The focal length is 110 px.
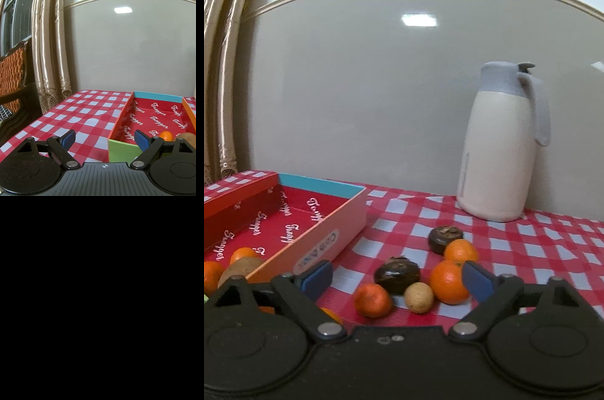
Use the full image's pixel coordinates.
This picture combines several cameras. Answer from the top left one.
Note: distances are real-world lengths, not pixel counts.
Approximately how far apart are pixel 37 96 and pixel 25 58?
0.269 metres

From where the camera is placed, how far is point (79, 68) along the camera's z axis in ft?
2.096

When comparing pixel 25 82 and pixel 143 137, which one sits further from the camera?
pixel 25 82

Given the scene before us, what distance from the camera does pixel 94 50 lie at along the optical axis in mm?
569

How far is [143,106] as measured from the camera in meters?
0.343

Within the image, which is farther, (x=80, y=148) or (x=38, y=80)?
(x=38, y=80)

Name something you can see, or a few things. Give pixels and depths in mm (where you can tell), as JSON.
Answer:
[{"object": "tangerine", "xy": [166, 135], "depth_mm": 176}, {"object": "wooden wicker bench", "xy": [7, 84]}, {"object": "red cardboard box", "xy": [153, 114], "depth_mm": 305}, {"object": "kiwi", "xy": [190, 141]}]

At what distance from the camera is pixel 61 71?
59.0 cm

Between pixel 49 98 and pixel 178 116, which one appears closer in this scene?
pixel 178 116

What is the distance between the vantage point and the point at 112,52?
53.6 cm

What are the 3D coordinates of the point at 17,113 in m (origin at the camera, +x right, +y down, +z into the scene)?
(-0.522, 0.092, 0.583)

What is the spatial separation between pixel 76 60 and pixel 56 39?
0.178 metres

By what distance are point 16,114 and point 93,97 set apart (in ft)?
1.706

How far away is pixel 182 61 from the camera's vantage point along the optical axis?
1.346 ft

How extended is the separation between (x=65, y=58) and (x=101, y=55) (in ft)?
0.644

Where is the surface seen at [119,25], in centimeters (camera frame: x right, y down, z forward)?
(10.2, -36.5, 47.3)

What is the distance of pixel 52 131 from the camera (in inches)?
10.50

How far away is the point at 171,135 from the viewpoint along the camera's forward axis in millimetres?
173
